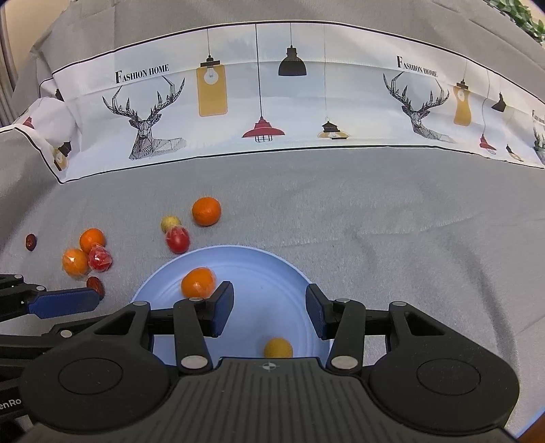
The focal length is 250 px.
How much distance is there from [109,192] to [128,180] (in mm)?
42

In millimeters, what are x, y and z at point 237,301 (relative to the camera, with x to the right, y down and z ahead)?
(-34, 76, 256)

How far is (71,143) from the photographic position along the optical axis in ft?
1.426

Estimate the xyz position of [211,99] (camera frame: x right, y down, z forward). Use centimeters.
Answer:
(-12.3, -27.0, 47.6)

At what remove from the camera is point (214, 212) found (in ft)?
1.068

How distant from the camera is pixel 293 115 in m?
0.492

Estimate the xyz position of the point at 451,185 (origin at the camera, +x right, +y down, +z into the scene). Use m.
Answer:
(0.330, -0.079, 0.375)

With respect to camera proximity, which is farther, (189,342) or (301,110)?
(301,110)

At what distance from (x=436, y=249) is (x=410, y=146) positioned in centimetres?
26.5

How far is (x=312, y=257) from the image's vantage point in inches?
11.62

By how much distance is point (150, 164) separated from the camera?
1.429 ft

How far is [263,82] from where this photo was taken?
46.5cm

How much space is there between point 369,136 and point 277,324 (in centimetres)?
41.0

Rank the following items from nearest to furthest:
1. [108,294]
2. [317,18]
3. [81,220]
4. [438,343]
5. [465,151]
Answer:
[438,343], [108,294], [81,220], [317,18], [465,151]

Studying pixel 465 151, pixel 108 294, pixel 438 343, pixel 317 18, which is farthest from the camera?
pixel 465 151

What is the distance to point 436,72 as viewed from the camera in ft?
1.404

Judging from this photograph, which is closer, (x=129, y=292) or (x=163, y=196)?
(x=129, y=292)

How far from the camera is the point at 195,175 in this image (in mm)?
405

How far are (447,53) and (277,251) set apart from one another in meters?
0.625

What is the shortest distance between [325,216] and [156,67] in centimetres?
46.6

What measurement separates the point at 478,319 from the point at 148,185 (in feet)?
1.719

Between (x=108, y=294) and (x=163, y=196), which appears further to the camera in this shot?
(x=163, y=196)

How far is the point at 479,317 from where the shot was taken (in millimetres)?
217
